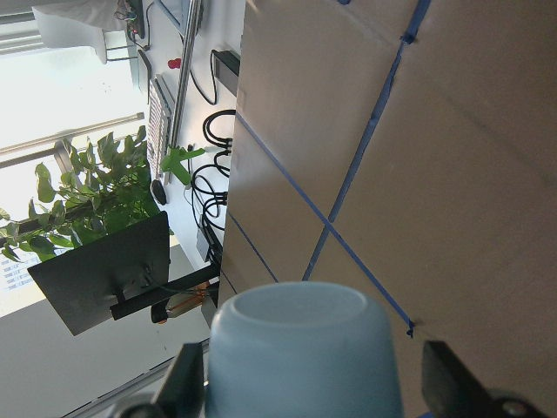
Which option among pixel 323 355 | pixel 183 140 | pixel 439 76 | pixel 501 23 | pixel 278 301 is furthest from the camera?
pixel 183 140

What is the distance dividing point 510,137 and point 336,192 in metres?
0.22

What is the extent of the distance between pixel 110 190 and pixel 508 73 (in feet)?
9.66

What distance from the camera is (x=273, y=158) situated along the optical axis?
57.6cm

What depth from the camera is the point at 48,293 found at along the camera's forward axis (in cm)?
94.9

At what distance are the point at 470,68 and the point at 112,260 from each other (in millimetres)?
923

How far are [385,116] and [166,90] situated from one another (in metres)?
0.83

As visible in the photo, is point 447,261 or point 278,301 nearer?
point 278,301

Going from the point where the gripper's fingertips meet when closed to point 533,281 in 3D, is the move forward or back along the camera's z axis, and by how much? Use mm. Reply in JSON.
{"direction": "forward", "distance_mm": 148}

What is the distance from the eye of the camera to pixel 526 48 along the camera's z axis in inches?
10.02

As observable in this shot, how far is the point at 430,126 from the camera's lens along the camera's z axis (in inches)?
13.23

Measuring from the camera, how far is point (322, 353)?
0.11 metres

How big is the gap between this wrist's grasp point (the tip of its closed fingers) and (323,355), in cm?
5.4

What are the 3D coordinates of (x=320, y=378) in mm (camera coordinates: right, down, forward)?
(11, 45, 108)

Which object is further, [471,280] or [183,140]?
[183,140]

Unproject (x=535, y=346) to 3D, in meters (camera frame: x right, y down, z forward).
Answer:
(0.207, 0.111, 0.327)

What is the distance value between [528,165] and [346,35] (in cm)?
19.7

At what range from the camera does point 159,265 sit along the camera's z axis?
44.97 inches

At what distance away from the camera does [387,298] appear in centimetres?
46.9

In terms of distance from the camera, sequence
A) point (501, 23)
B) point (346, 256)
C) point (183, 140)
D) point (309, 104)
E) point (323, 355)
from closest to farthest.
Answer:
1. point (323, 355)
2. point (501, 23)
3. point (309, 104)
4. point (346, 256)
5. point (183, 140)

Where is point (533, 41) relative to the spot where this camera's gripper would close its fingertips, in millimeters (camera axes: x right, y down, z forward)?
(145, -162, 90)

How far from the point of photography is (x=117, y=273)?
105.0 cm

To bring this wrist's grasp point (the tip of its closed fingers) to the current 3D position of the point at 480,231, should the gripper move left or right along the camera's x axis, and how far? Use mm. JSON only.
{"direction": "right", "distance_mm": 153}

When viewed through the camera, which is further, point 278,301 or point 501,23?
point 501,23

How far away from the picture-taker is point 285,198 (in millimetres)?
588

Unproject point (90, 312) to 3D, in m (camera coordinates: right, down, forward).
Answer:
(-0.533, 0.289, 1.133)

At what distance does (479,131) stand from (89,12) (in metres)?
1.42
